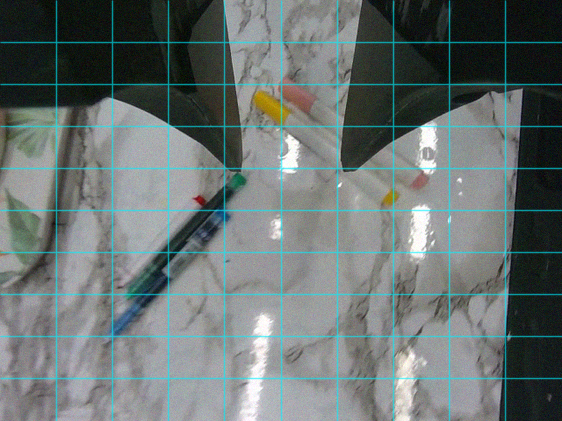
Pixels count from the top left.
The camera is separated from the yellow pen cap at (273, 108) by 10 inches.
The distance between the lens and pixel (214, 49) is 3 inches.
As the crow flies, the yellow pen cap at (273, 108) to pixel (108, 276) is 7 inches.
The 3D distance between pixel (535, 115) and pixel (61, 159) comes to 14 inches.
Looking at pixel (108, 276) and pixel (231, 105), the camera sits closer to pixel (231, 105).
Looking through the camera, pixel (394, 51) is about 3 inches away.
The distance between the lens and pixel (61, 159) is 11 inches.
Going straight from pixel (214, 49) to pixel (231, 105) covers 1 inch.
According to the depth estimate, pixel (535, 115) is 9 inches from the camera.
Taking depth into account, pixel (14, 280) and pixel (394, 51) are 11 inches apart.
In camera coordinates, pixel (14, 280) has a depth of 9 inches.
